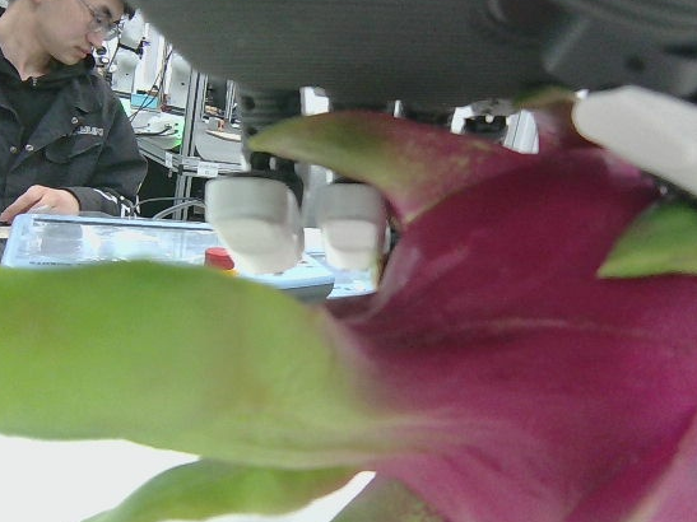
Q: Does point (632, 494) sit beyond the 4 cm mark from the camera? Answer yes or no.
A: Yes
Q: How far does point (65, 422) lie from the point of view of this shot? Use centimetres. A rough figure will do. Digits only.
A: 7
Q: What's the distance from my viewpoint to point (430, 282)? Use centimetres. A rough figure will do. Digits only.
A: 9
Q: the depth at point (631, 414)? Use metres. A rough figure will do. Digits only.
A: 0.08
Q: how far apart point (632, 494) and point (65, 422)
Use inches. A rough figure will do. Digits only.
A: 3
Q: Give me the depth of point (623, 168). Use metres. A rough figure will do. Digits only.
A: 0.09
